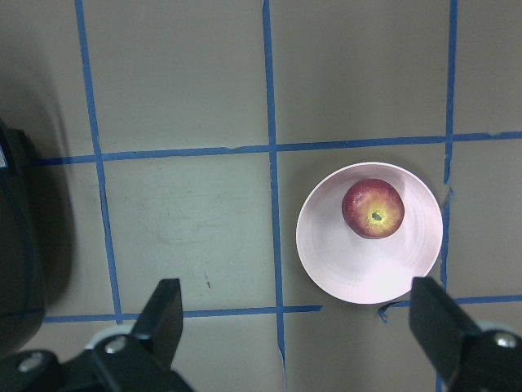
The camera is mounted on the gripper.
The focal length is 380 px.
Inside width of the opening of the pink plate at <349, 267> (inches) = 7.3
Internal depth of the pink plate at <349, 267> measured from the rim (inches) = 0.9
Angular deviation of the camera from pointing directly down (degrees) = 11
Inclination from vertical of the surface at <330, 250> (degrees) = 79
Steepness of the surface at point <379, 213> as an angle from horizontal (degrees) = 12
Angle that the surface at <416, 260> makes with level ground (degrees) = 37
